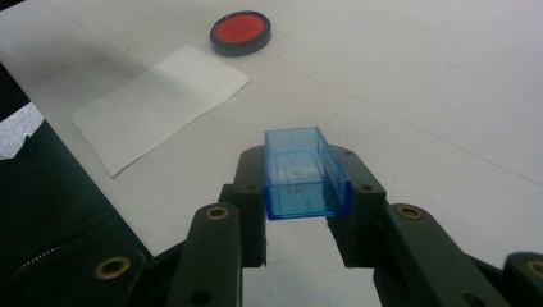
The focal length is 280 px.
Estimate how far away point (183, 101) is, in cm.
27.0
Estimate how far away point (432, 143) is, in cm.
20.7
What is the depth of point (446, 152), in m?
0.201
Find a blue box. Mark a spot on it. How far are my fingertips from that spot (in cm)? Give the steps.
Where the fingertips would meet: pixel (292, 169), depth ≈ 11.2 cm
Blue box: pixel (319, 170), depth ≈ 9.0 cm
Ahead = object depth − fingertip depth = 9.0 − 11.2 = -2.2 cm
Right of the fingertips ≈ 0.7 cm
Down from the fingertips ≈ -0.1 cm
Total distance = √(ahead² + right² + down²) = √((-2.2)² + 0.7² + (-0.1)²) = 2.3 cm
